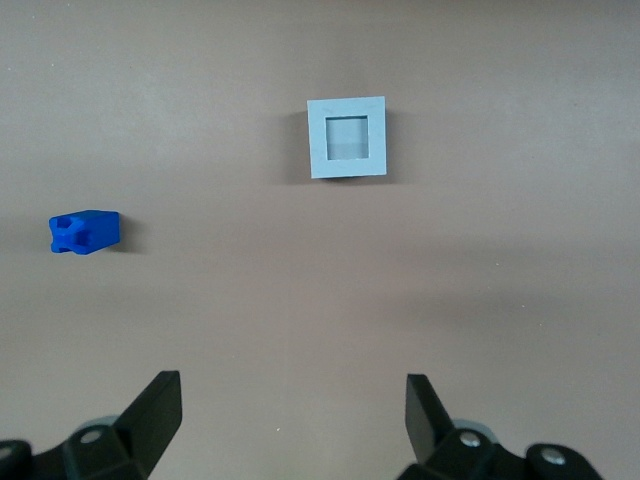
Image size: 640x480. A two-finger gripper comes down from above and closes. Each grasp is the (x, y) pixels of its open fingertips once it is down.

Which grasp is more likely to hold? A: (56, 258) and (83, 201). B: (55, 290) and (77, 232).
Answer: A

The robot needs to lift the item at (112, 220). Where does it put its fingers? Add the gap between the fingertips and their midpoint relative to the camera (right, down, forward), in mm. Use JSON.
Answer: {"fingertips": [[63, 259], [94, 209]], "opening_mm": 82, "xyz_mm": [-320, -8, 497]}

